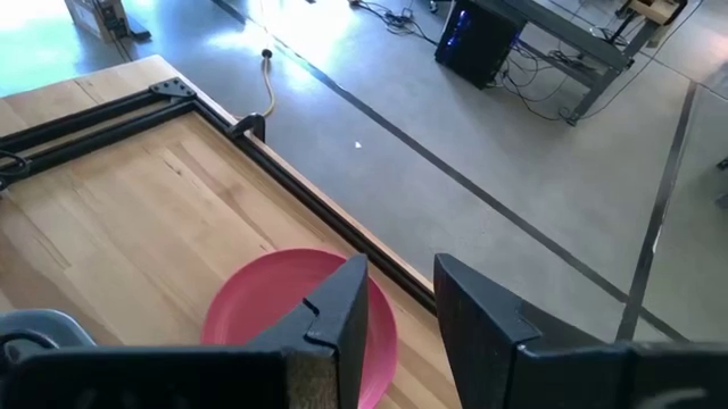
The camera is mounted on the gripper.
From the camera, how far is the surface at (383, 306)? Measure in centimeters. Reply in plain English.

Seen from the camera, the surface at (383, 306) lies at a depth of 52.9 cm.

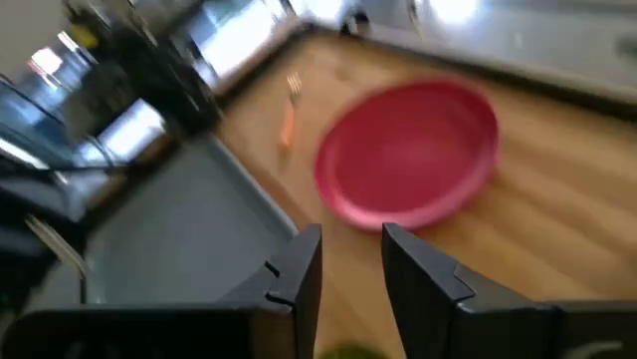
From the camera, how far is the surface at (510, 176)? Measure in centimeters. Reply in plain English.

Seen from the camera, the surface at (510, 176) lies at a depth of 37.6 cm.

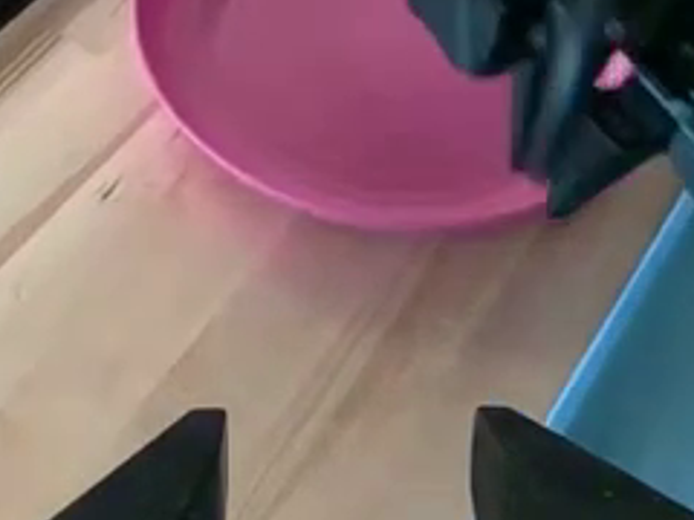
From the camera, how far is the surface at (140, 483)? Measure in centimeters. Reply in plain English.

Seen from the camera, the surface at (140, 483) lies at a depth of 8.1 cm.

